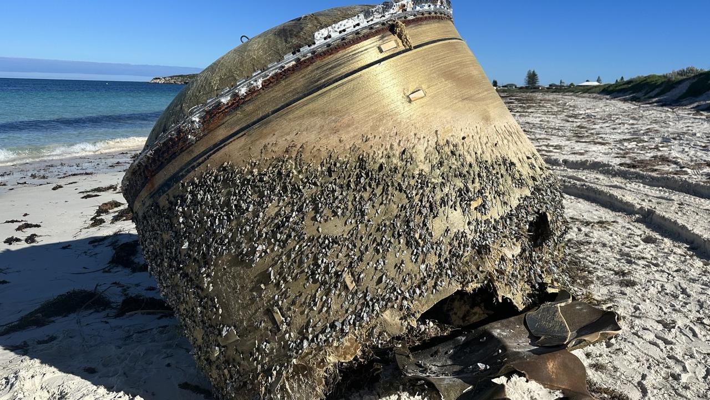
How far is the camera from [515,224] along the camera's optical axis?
2.78m

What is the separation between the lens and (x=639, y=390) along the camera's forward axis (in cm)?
285

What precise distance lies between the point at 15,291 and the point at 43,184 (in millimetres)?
7154

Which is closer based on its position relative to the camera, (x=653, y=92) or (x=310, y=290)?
(x=310, y=290)

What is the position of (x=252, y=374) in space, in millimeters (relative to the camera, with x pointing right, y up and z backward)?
(-519, -882, -2400)

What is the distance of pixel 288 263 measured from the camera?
238 cm

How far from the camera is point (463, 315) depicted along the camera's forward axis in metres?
2.75

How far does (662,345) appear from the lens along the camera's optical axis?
130 inches

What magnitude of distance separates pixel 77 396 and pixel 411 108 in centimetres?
267

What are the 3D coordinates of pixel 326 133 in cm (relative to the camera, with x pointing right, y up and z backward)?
(-15, 35, -250)

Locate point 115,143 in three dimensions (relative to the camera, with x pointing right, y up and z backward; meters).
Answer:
(-9.65, 2.29, -19.09)

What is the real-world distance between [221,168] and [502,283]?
1.70m

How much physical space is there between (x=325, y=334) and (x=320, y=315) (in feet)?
0.31

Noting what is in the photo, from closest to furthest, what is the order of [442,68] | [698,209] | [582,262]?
1. [442,68]
2. [582,262]
3. [698,209]

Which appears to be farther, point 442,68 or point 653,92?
point 653,92

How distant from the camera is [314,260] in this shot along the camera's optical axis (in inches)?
93.3

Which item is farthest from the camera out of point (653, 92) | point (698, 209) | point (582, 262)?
point (653, 92)

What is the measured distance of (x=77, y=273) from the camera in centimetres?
527

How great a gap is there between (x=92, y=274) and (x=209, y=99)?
3605 mm

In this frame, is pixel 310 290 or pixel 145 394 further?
pixel 145 394

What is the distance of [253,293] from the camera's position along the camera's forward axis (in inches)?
95.0

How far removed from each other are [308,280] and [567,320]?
142cm

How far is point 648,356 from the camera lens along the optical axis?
10.4 feet
